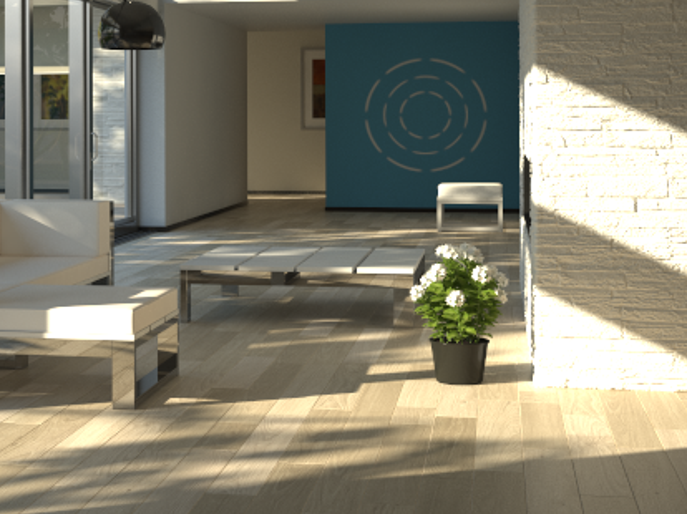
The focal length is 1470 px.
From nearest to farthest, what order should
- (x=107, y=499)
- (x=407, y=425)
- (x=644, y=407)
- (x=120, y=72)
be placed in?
(x=107, y=499), (x=407, y=425), (x=644, y=407), (x=120, y=72)

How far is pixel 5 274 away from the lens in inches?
260

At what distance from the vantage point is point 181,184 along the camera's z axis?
48.4 feet

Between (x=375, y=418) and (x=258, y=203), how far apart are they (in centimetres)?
1374

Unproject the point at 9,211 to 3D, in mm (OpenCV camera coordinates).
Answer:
(-1722, -229, 7485)

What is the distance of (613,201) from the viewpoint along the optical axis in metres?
5.96

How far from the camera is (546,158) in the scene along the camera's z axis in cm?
598

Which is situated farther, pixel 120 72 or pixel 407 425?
pixel 120 72

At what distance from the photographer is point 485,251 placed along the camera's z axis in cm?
1220

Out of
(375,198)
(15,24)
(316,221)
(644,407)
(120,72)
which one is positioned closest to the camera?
(644,407)

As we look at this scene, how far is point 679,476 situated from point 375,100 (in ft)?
42.0

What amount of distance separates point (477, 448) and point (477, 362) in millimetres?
1162

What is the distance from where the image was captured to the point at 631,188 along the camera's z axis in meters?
5.95

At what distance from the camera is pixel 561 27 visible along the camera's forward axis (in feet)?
19.4

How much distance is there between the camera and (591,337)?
6023 mm

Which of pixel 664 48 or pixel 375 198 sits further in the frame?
pixel 375 198

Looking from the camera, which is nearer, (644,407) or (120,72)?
(644,407)

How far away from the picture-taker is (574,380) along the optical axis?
6.05m

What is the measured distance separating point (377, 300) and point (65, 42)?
3.97 metres

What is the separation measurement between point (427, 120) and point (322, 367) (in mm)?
10889

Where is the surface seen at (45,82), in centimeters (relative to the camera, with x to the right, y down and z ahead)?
(-223, -131, 1086)

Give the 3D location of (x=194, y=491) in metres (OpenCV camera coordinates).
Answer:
(-0.43, 0.67, 4.30)

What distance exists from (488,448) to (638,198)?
59.1 inches
